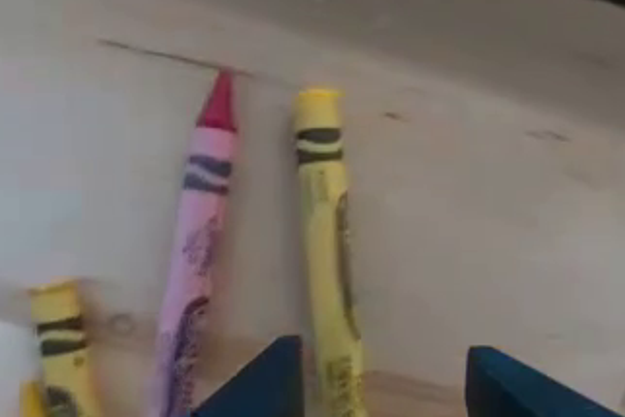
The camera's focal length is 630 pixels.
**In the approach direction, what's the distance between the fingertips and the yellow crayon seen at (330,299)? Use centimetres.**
1.8 cm.

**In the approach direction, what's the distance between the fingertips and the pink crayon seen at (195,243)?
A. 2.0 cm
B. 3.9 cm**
A

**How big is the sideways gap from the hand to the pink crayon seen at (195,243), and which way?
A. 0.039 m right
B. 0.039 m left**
B

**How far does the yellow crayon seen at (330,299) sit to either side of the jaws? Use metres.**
0.013 m left.

